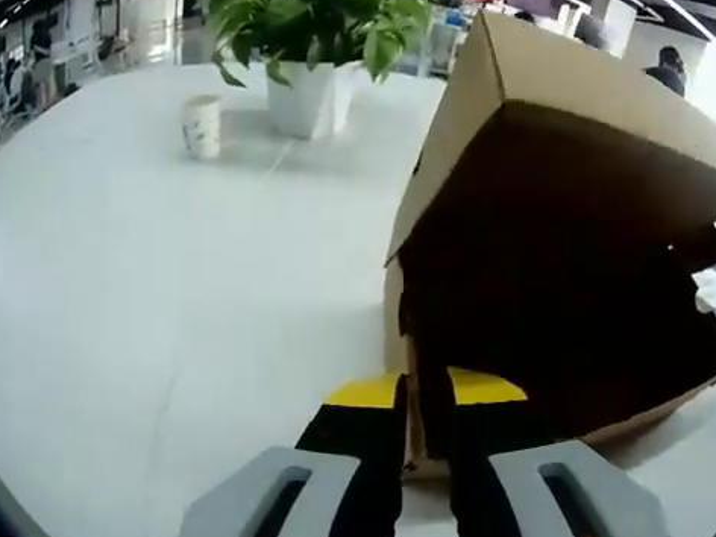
The spot at pixel (x=235, y=3) vs the potted plant at (x=316, y=25): is the first one farther from the camera?
(a) No
(b) Yes
Answer: (a)
How much distance separates the camera from the paper cup at (x=200, y=125)?
(a) 0.197 metres
(b) 0.382 metres
Answer: (b)
I wonder if the spot at pixel (x=646, y=23) is further away from the camera than the spot at pixel (x=169, y=122).
(a) Yes
(b) No
Answer: (a)
The spot at pixel (x=241, y=323) is how far from the camera?
(a) 0.477 metres
(b) 0.901 metres
(c) 1.703 metres
(d) 0.253 metres
Answer: (d)
Checking: how far is the paper cup at (x=200, y=125) from the spot at pixel (x=187, y=196)?
(a) 0.184 metres
(b) 0.108 metres
(c) 0.037 metres
(d) 0.063 metres
Answer: (b)
How far is the spot at pixel (x=305, y=150) from where the picture was taken?
(a) 0.695 metres
(b) 0.456 metres
Answer: (b)
Between the potted plant at (x=316, y=25) and the spot at pixel (x=169, y=122), what's the distance?
(a) 0.390 metres
(b) 0.245 metres
Answer: (a)
